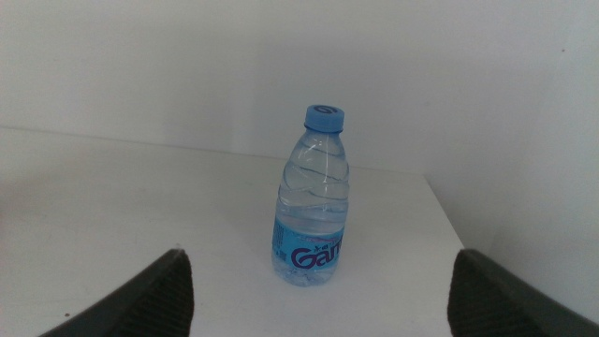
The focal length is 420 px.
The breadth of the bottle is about 6.2 centimeters.
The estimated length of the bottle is 16.3 centimeters.
